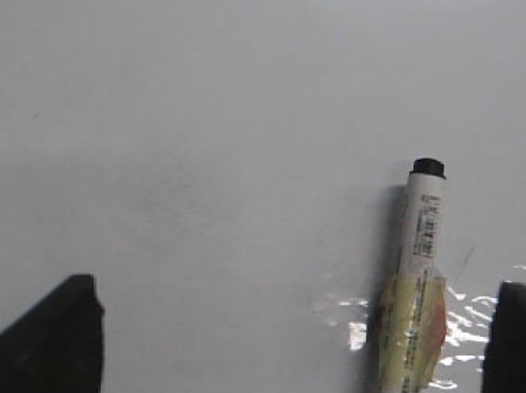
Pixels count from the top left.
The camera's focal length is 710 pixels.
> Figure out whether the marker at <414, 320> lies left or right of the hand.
Right.
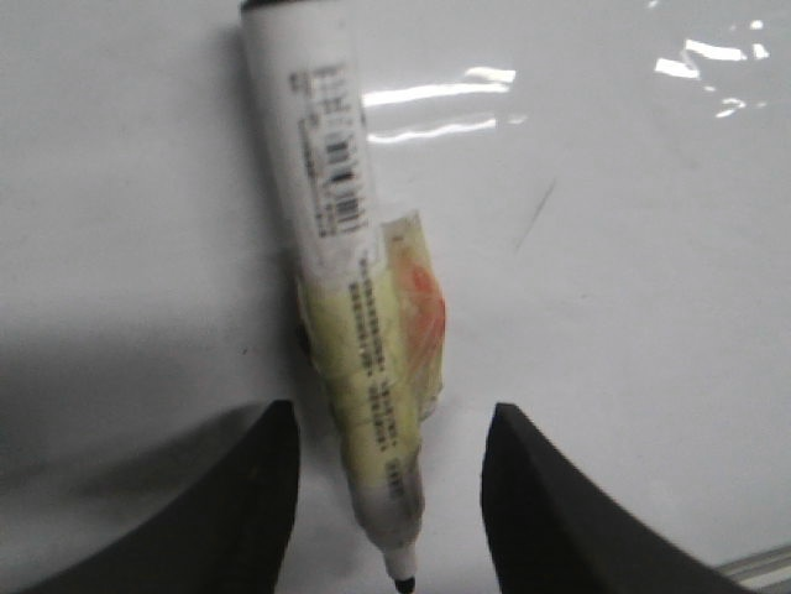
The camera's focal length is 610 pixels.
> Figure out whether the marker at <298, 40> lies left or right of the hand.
Left.
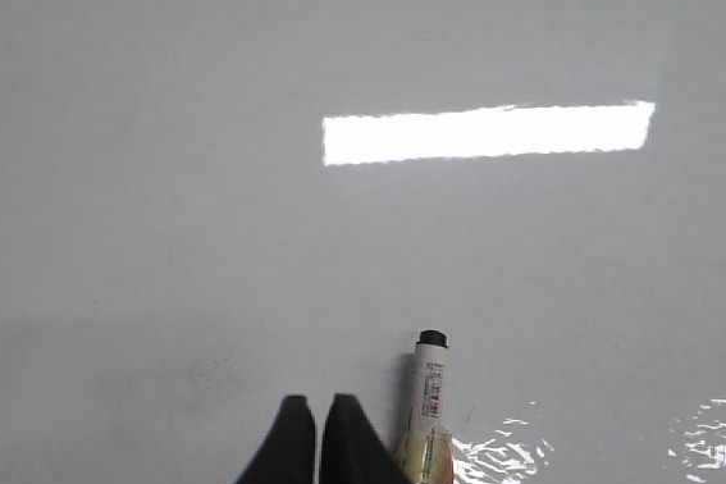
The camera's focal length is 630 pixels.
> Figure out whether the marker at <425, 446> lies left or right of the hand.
Right.
